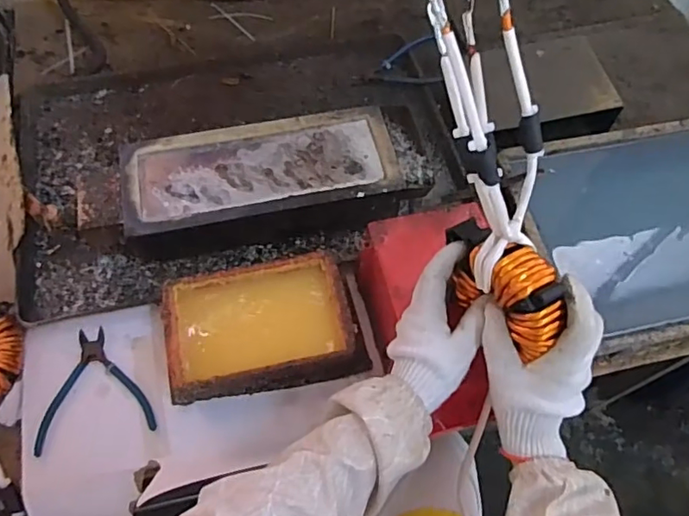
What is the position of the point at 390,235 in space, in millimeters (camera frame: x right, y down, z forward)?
(52, -25, 618)

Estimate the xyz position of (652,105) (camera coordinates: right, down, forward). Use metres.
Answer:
(0.485, -0.240, 0.873)

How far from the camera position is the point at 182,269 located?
2.342ft

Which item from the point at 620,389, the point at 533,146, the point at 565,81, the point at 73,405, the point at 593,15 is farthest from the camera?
the point at 620,389

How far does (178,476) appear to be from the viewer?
591mm

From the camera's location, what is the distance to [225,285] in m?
0.65

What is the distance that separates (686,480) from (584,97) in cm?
106.3

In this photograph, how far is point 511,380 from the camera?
1.526ft

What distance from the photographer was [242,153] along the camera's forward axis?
70.6 centimetres

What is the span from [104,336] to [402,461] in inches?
15.79

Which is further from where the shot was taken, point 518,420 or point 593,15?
point 593,15

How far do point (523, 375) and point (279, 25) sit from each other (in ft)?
2.45

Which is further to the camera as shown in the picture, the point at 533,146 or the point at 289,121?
the point at 289,121

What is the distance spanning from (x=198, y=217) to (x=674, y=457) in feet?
4.42

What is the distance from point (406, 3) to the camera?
39.92 inches

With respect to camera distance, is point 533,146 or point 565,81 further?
point 565,81

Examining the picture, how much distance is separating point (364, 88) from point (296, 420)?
20.23 inches

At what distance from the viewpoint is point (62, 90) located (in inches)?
32.73

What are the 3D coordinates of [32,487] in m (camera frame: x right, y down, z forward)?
(-0.334, 0.246, 0.593)

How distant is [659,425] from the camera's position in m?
1.43

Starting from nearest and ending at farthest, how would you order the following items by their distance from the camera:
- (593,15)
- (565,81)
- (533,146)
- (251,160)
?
(533,146), (251,160), (565,81), (593,15)

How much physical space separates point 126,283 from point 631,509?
1262mm

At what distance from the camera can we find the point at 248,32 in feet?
3.06
